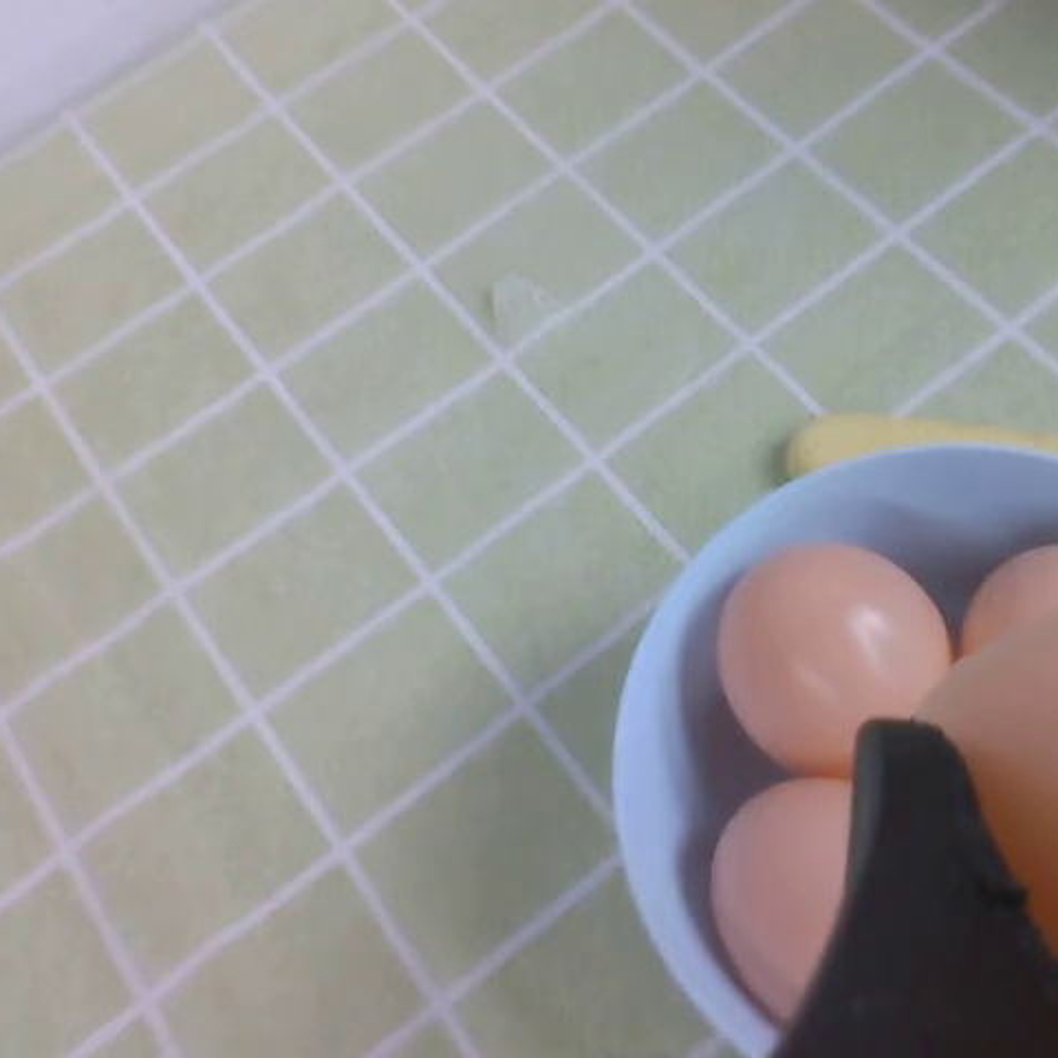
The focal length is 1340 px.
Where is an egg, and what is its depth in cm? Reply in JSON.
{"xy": [834, 640], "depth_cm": 23.2}
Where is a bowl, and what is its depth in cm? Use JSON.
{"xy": [946, 508], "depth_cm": 26.7}
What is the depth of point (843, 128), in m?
0.378
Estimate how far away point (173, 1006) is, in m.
0.285
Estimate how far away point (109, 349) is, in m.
0.381
